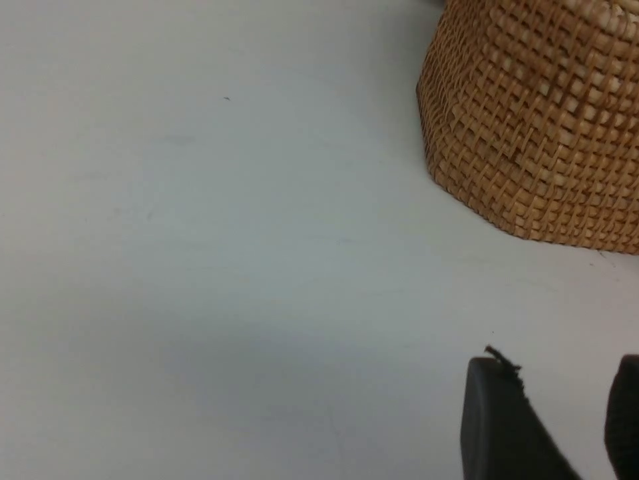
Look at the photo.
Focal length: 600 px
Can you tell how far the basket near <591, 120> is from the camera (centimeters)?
27.0
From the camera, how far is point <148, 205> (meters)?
0.284
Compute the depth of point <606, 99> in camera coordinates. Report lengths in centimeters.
26.3
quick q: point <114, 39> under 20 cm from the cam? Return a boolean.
False
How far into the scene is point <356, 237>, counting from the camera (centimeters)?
29.7
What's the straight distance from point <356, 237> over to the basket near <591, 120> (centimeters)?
11.9
